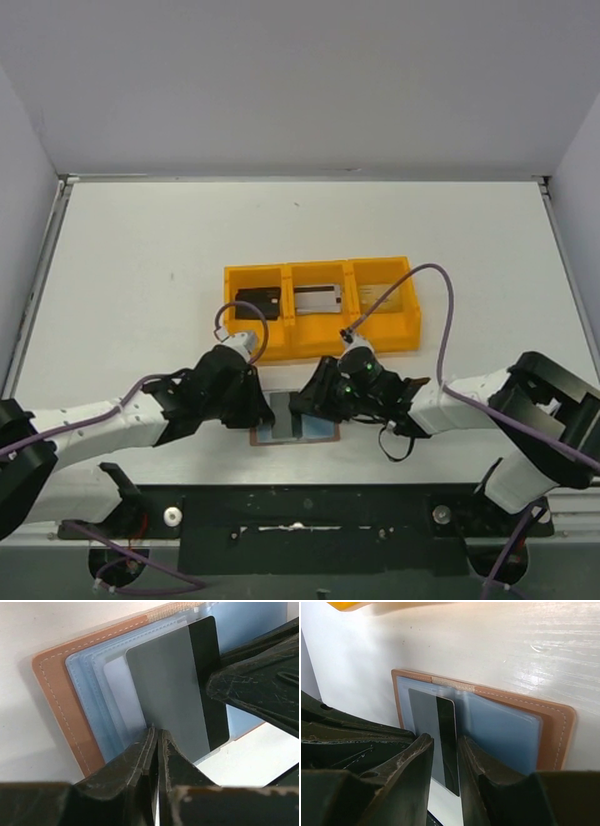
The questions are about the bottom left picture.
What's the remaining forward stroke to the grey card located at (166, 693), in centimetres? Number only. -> 1.9
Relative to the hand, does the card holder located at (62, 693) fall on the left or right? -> left
